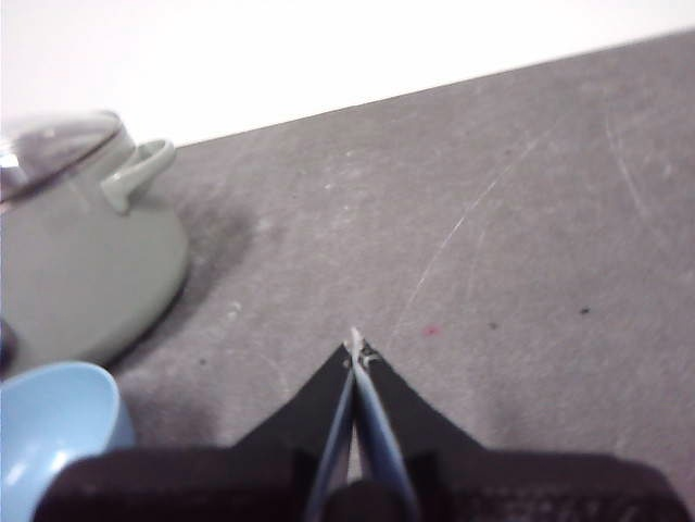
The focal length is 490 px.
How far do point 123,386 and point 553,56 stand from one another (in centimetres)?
67.2

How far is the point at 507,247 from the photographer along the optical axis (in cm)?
35.8

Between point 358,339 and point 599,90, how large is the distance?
1.782ft

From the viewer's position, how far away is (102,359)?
0.34m

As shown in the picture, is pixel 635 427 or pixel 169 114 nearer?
pixel 635 427

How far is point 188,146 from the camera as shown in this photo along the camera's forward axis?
80.1cm

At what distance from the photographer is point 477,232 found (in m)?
0.38

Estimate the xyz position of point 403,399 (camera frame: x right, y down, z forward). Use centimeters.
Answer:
(0.9, 2.8, 9.7)

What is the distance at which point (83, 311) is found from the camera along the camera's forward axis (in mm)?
318

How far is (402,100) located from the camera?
0.71m

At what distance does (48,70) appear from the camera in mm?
756

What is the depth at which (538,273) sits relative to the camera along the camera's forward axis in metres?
0.33

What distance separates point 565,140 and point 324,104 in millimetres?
395

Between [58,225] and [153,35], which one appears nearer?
[58,225]

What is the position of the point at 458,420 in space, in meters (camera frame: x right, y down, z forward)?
(0.052, 0.082, 0.249)

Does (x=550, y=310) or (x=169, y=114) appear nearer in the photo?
(x=550, y=310)

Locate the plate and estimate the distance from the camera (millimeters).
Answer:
[53, 430], 281 millimeters

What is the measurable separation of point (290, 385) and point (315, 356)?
26 mm
